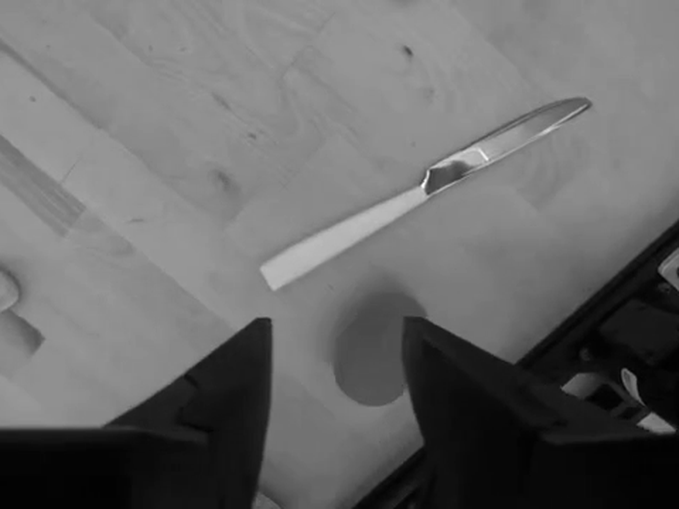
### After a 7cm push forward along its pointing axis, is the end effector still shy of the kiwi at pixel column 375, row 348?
Yes

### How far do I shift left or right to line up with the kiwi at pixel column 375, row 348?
Right by 3.8cm

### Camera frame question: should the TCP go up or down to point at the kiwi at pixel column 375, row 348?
Down

